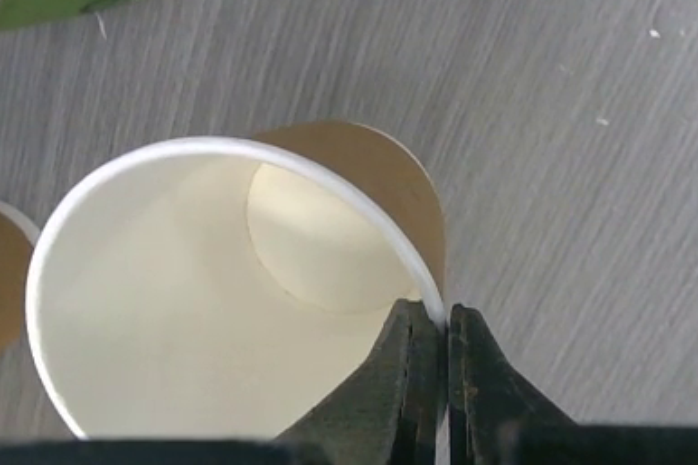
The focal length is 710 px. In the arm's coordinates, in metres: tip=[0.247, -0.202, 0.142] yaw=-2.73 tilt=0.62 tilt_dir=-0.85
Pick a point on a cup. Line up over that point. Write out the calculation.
Cup: at (214, 279)
Going straight down, the gripper lands at: (512, 184)
Offset right in the image ~ -0.070 m
Offset up in the image ~ -0.009 m
Image right, in the arm's axes = (cos(yaw), sin(yaw)) = (cos(-2.73), sin(-2.73)) = (-0.916, -0.400)
Image up, in the arm's axes = (-sin(yaw), cos(yaw)) = (0.400, -0.916)
Move = offset right * image right + offset up * image up = -0.070 * (-0.916, -0.400) + (-0.009) * (0.400, -0.916) = (0.061, 0.036) m
Goal = tip + move = (0.247, -0.202) + (0.061, 0.036) = (0.308, -0.166) m
Length of the move = sqrt(0.061**2 + 0.036**2) = 0.071 m
Lined up before moving (within 0.02 m)? 0.071 >= 0.02, so no
